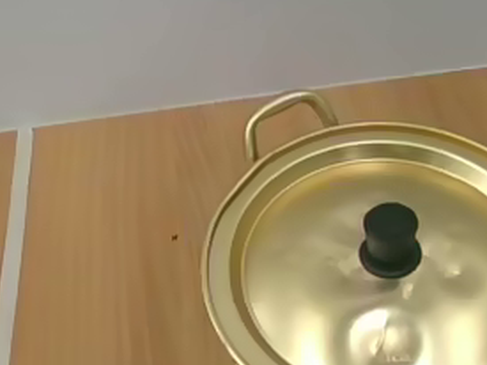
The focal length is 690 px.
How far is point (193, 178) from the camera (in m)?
0.460
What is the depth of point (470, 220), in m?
0.328
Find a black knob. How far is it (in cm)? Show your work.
Location: (392, 241)
Edge pixels: (389, 202), (389, 279)
Size in pixels = 279 − 202 = 77 px
Actual size ≈ 3.4 cm
Distance from the camera = focal length × actual size ÷ size in pixels = 690 × 3.4 ÷ 77 = 30.5 cm
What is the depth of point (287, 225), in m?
0.338
